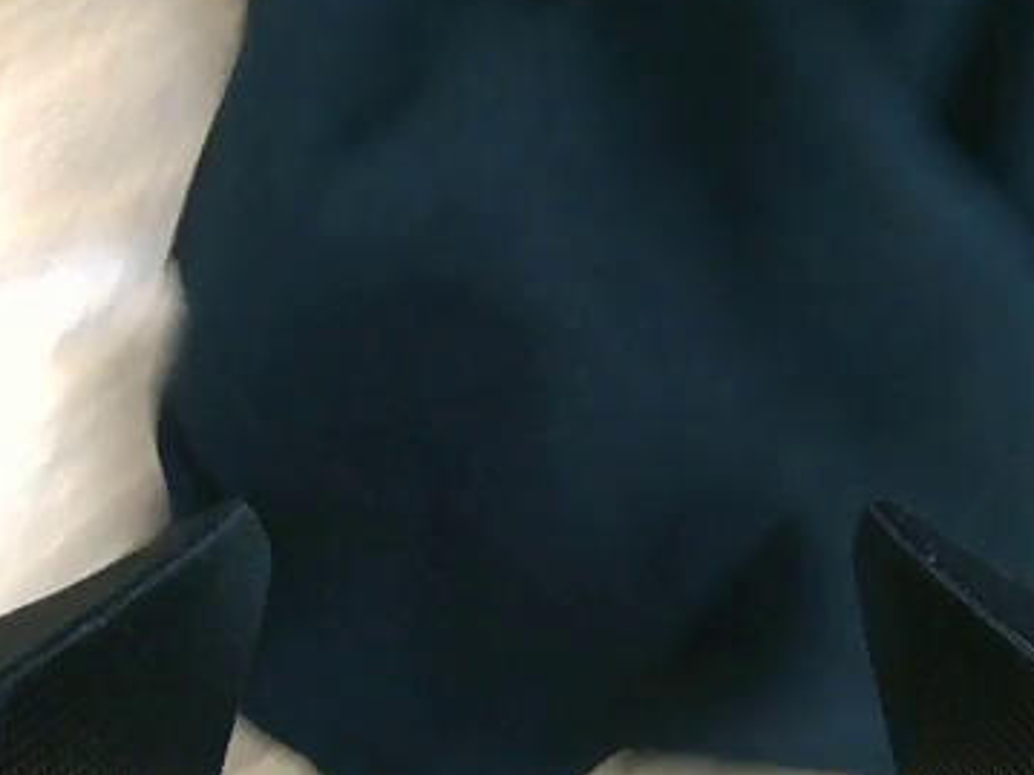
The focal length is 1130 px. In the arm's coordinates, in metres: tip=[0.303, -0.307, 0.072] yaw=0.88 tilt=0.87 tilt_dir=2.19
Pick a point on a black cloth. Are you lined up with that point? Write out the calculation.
Black cloth: at (787, 102)
Spot straight below the gripper: (486, 470)
Error right in the image ~ 0.054 m
Error up in the image ~ 0.064 m
Image right, in the arm's axes = (cos(yaw), sin(yaw)) = (cos(0.88), sin(0.88)) = (0.637, 0.771)
Image up, in the arm's axes = (-sin(yaw), cos(yaw)) = (-0.771, 0.637)
Move = error right * image right + error up * image up = 0.054 * (0.637, 0.771) + 0.064 * (-0.771, 0.637) = (-0.015, 0.082) m
New position = tip + move = (0.303, -0.307) + (-0.015, 0.082) = (0.288, -0.225) m
Distance to move = sqrt((-0.015)**2 + 0.082**2) = 0.083 m
Lined up (within 0.02 m)? 0.083 >= 0.02, so no
